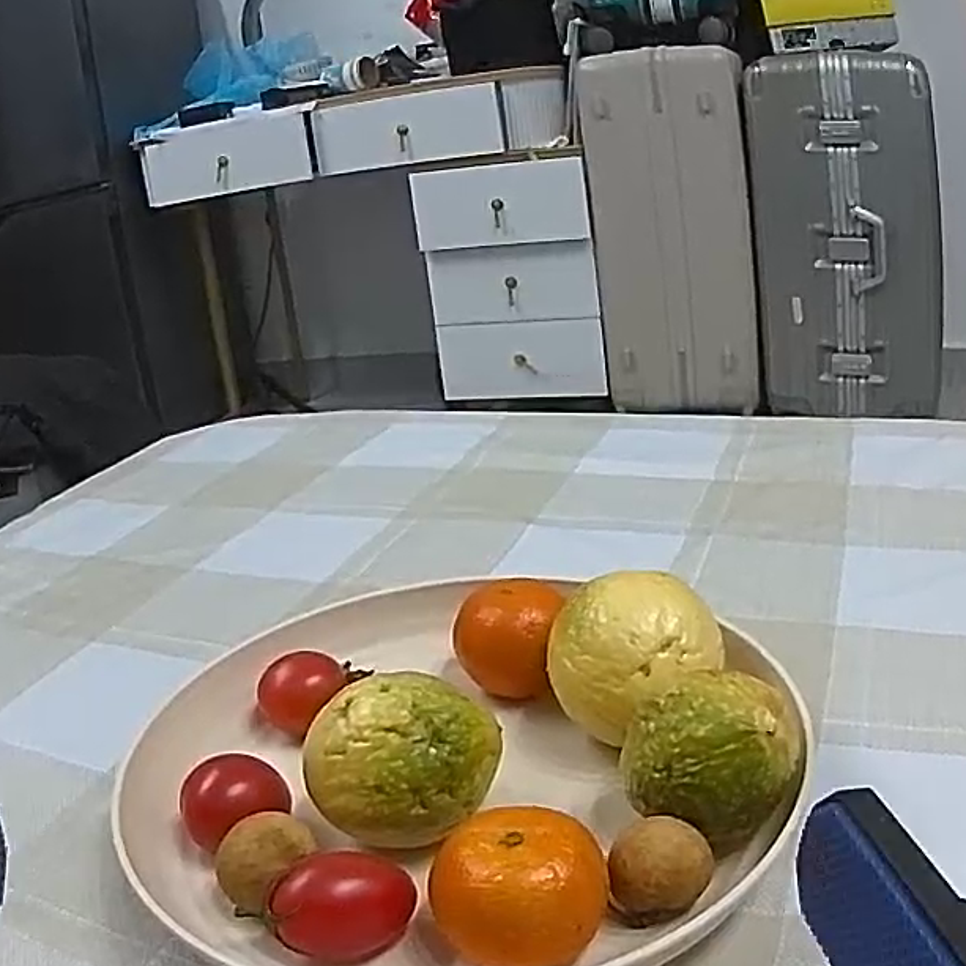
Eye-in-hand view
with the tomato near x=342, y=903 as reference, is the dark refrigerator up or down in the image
up

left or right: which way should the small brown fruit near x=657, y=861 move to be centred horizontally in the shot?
left

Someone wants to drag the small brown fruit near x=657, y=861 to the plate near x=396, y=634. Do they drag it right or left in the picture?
left

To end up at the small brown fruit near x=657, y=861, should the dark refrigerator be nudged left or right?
right

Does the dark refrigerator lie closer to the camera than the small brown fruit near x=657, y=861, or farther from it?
farther

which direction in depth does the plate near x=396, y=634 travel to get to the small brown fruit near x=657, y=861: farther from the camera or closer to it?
closer

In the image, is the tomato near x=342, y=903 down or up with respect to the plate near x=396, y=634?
down

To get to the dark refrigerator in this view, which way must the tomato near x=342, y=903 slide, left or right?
left

